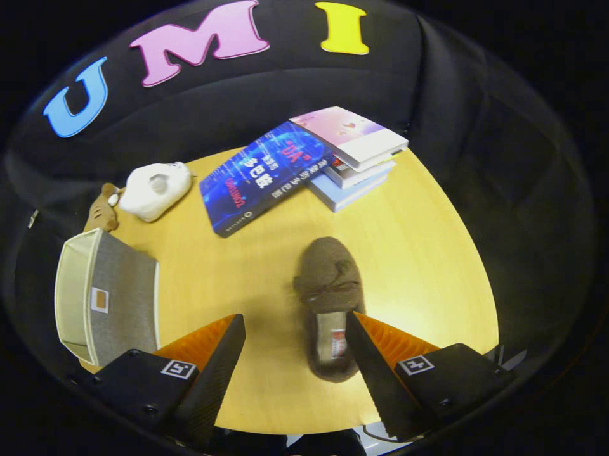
Which is more close to camera, the white toy at pixel (x=157, y=190) or the brown shoe at pixel (x=328, y=307)? Answer in a sentence.
Answer:
I'd say the brown shoe.
What's the camera depth reading for the spot at (x=274, y=271), in cm? Tell me briefly.
Answer:
Depth: 34.1 centimeters.
Which one is more distant from the lens: the blue book at pixel (x=259, y=177) or the spot at (x=172, y=130)? Tell me briefly.
Answer:
the spot at (x=172, y=130)
For this image, determine the depth of the counter at pixel (x=424, y=253). Give it in cm. Tell me briefly.
Answer:
32.9 centimeters or so.
How far does the camera sit from the spot at (x=281, y=354), in cm? Tell me briefly.
Answer:
Roughly 26.2 centimeters.
